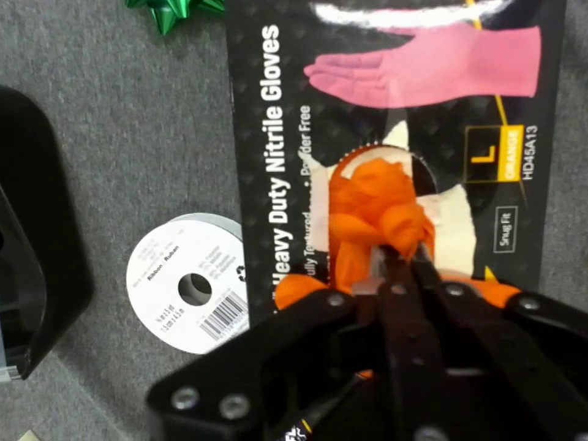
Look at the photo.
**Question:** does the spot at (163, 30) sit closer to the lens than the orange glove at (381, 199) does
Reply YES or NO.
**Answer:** NO.

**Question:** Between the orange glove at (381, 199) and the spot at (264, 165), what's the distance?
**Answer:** 5.3 cm.

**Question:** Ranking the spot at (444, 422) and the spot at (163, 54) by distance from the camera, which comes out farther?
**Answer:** The spot at (163, 54).

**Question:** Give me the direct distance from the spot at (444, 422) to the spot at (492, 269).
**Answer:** 12.6 cm.

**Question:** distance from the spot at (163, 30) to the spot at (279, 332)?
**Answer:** 19.7 cm.

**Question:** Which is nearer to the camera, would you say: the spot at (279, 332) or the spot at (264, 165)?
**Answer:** The spot at (279, 332).

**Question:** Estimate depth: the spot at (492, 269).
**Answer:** 18.1 cm.

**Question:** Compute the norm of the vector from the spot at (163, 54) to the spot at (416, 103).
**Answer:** 14.9 cm.

